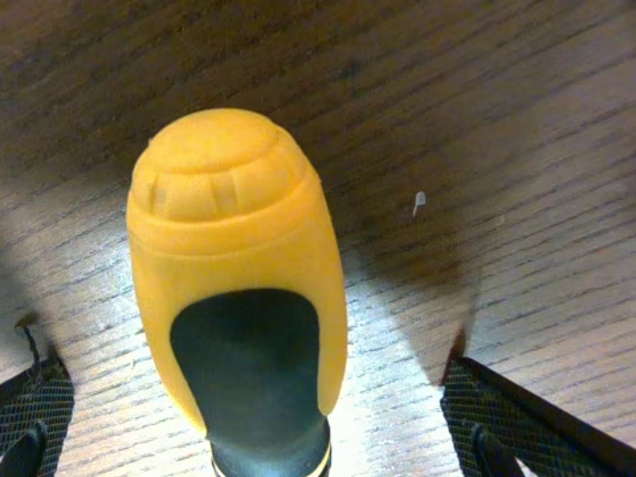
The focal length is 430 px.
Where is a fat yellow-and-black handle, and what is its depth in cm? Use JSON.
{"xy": [236, 260], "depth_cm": 5.1}
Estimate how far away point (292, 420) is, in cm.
6.2
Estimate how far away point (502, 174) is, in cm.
7.3
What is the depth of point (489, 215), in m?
0.077
